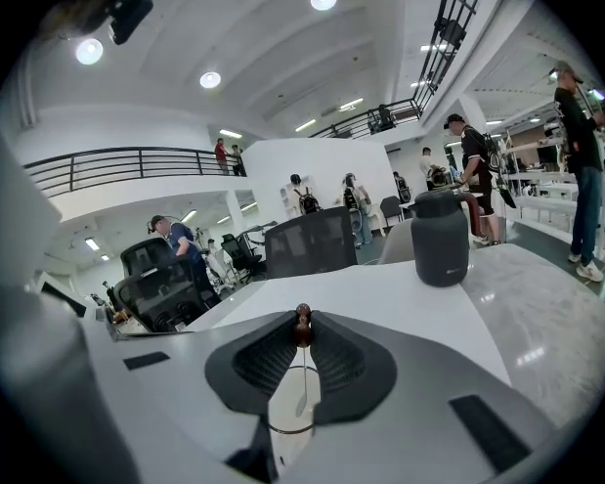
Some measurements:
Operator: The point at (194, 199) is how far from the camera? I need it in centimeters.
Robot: about 331.2 centimeters
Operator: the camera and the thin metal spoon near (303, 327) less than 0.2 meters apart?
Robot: yep
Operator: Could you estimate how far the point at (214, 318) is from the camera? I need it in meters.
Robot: about 0.479 meters
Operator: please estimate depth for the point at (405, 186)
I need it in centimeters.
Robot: about 347.4 centimeters
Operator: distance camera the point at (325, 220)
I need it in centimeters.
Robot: about 62.4 centimeters
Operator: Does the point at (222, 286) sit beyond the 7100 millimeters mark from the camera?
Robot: nope
